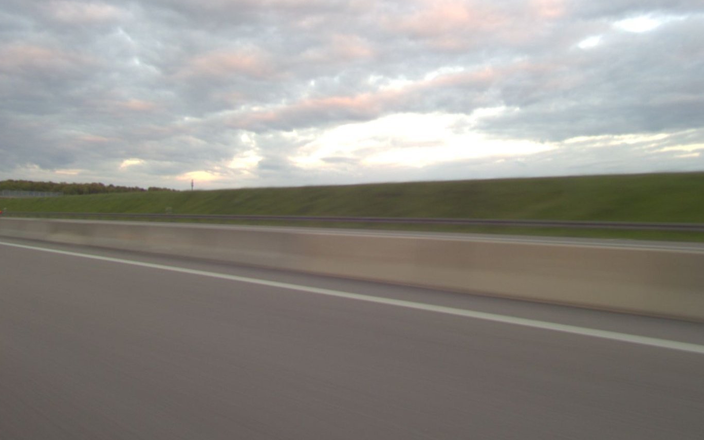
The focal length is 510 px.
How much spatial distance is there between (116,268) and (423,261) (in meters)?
7.31

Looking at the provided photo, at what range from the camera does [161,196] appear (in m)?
62.5

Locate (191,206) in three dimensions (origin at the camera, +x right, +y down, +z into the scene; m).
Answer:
(-17.36, -1.39, 54.88)

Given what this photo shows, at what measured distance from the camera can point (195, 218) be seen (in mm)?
44843

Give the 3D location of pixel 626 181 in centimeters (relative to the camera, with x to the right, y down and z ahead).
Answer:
(1550, -213, 2936)

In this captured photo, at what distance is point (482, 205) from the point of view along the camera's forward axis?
32.9m

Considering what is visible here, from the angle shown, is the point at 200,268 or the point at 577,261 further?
the point at 200,268

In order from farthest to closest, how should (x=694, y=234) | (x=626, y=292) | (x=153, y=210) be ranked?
(x=153, y=210) > (x=694, y=234) > (x=626, y=292)

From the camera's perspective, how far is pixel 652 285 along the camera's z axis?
6.63m

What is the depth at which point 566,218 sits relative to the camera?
28561 millimetres

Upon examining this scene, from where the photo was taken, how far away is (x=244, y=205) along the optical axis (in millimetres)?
48621

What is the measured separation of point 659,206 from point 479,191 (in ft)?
35.2

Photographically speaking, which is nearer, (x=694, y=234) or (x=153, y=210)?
(x=694, y=234)

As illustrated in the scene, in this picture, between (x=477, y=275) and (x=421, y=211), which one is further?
(x=421, y=211)

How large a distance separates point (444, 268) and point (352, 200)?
106 ft

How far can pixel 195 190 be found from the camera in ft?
192

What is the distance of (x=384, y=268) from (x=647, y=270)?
13.6ft

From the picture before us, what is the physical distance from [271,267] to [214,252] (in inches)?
91.1

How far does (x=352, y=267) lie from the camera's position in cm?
972

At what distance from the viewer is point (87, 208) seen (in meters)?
71.8

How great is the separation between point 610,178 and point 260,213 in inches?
1097

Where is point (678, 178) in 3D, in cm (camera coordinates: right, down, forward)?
(1731, -216, 2768)

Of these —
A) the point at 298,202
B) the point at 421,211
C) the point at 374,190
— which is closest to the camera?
the point at 421,211
